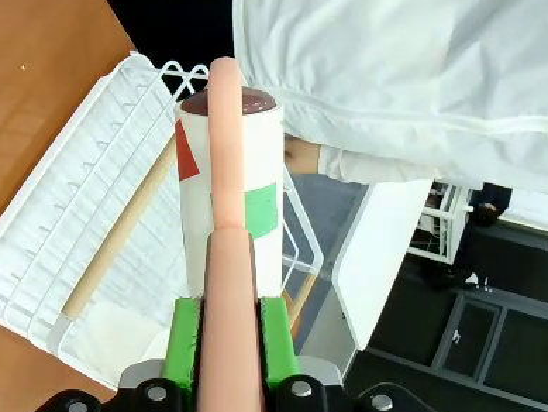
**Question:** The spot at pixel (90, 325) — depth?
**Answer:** 56.0 cm

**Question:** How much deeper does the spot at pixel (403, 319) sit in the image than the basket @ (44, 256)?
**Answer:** 478.3 cm

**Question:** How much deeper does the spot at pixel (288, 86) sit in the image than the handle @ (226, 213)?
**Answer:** 43.1 cm

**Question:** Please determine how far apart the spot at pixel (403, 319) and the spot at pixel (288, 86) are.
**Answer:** 504.7 cm

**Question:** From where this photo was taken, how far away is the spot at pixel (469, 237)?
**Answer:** 547.6 cm

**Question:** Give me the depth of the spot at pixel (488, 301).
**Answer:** 497.8 cm

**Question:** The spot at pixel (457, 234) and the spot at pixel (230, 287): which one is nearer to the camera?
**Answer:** The spot at pixel (230, 287)

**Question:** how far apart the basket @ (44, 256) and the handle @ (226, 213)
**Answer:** 38.2 cm

